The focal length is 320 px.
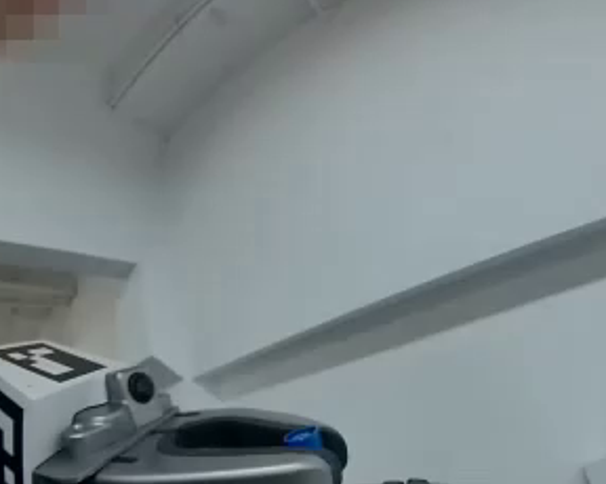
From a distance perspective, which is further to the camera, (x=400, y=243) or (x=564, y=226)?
(x=400, y=243)

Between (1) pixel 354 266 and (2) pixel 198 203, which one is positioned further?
(2) pixel 198 203

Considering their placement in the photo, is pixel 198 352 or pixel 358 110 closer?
pixel 358 110

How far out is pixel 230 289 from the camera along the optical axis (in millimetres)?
1333

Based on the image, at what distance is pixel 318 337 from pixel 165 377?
2.785 feet

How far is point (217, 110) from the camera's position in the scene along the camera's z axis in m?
1.808

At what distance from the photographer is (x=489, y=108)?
867 mm

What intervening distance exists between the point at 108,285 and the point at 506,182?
76.94 inches

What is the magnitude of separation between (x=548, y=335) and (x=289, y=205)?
0.995 meters

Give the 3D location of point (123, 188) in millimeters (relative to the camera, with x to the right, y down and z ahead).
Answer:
(-1017, -329, 1833)

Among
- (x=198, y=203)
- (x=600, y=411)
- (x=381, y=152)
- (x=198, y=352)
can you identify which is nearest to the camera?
(x=600, y=411)

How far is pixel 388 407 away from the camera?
3.049 ft

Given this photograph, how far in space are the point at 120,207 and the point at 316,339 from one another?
4.412 ft

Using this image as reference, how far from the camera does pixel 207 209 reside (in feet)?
5.205

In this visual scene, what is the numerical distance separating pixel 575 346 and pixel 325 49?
5.030 feet

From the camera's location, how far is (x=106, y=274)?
1700 millimetres

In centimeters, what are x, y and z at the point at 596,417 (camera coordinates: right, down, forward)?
(81.4, 46.4, 54.9)

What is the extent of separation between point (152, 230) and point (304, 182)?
1.020 meters

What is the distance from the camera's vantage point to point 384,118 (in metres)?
1.085

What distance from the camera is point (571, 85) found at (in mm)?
737

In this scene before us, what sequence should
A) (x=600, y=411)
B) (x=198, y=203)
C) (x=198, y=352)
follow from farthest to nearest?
(x=198, y=203) → (x=198, y=352) → (x=600, y=411)

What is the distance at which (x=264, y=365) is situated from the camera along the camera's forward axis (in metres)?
1.267

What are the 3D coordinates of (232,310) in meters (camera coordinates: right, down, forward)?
(-0.290, 0.266, 1.295)
